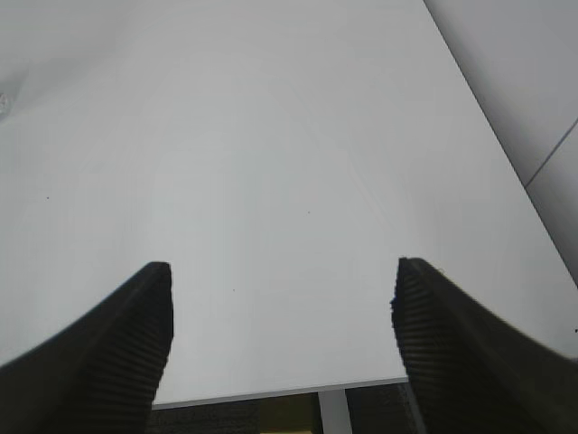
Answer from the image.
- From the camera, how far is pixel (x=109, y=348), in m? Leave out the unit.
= 0.082
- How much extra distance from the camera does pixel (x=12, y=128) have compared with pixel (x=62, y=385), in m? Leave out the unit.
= 0.388
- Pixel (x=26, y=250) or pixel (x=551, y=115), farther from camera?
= pixel (x=551, y=115)
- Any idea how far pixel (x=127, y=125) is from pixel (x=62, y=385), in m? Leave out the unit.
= 0.434
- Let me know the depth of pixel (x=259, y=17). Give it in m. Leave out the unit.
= 0.594
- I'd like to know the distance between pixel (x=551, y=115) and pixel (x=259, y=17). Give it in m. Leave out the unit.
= 0.371
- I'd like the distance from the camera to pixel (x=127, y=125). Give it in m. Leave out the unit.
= 0.465
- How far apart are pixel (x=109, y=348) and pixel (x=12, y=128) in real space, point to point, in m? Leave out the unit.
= 0.461
